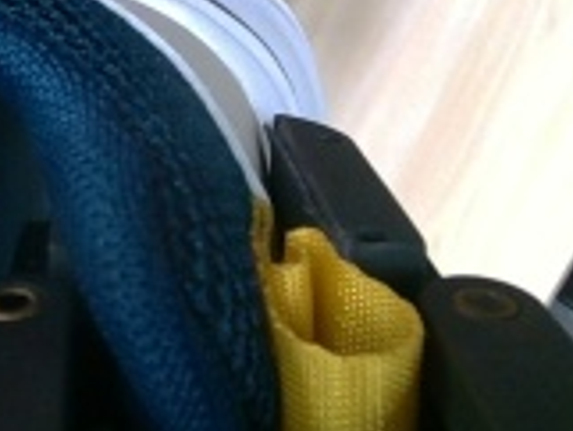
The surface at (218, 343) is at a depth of 7.3 cm.
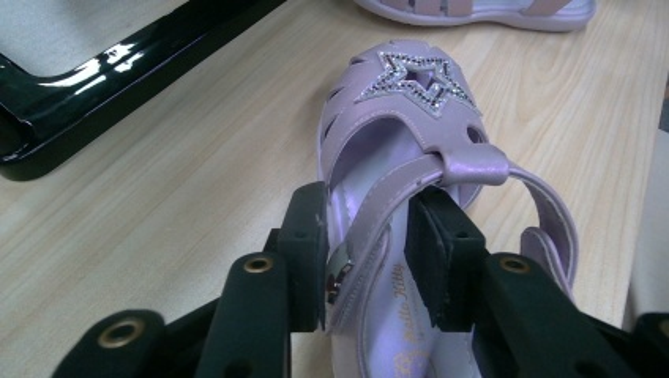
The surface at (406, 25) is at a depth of 22.5 cm.
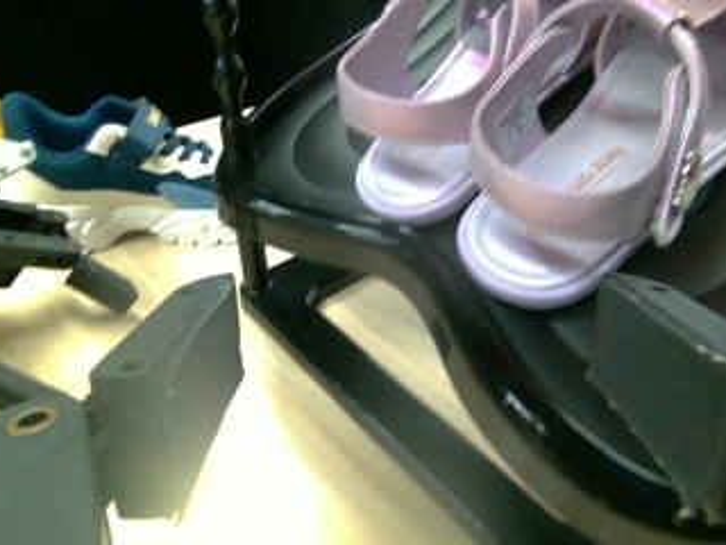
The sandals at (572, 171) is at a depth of 17.8 cm.
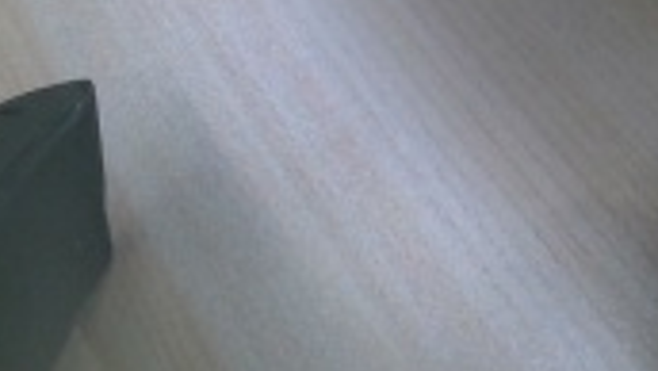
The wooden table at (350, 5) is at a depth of 11.7 cm.
